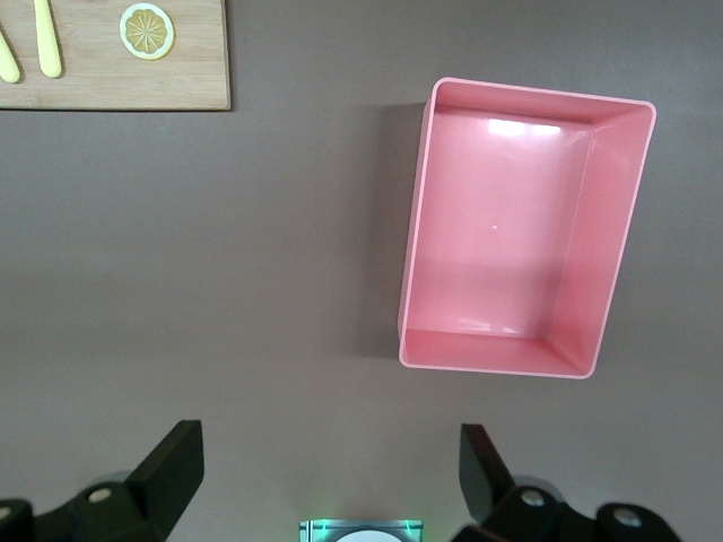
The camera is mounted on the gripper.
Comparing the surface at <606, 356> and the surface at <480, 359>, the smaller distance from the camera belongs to the surface at <480, 359>.
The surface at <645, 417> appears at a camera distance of 26 inches.
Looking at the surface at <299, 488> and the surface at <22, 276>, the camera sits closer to the surface at <22, 276>.
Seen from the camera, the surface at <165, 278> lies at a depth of 23 inches.
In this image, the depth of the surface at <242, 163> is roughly 22 inches.
